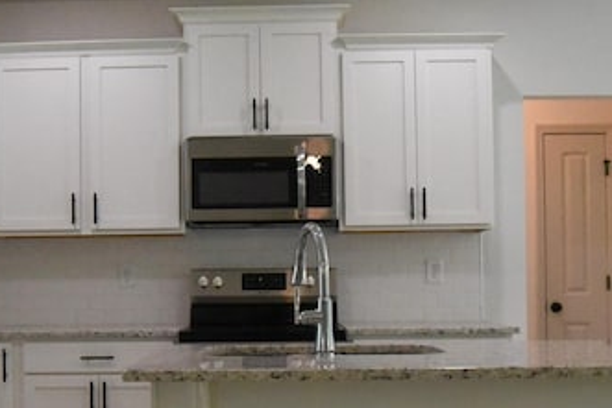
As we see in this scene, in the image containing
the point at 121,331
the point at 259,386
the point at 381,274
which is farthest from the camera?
the point at 381,274

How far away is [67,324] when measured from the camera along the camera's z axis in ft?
12.8

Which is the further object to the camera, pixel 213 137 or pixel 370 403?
pixel 213 137

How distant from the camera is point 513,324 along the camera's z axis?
409cm

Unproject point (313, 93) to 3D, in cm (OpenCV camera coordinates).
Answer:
(3, -54, 378)

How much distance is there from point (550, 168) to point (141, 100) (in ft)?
9.89

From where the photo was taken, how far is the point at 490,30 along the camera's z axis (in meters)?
4.22

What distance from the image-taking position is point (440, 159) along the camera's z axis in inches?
150

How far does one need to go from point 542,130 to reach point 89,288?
332 cm

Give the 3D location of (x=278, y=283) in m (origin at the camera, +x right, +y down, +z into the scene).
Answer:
(-0.15, 0.42, 3.87)

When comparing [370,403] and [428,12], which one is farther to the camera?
[428,12]

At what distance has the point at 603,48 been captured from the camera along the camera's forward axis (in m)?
4.26

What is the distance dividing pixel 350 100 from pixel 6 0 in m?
1.98

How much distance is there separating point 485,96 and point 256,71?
114cm

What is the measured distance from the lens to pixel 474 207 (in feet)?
12.4

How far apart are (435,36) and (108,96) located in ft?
5.41

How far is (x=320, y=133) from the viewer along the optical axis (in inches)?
148

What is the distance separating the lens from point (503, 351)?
6.81 ft

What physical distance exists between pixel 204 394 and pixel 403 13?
2854mm

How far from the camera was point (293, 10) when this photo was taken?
12.4 ft

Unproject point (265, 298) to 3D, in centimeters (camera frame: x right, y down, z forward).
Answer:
(-21, 49, 386)

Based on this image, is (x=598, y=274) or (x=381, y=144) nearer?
(x=381, y=144)

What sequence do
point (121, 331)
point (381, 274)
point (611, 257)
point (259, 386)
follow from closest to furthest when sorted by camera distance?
point (259, 386)
point (121, 331)
point (381, 274)
point (611, 257)
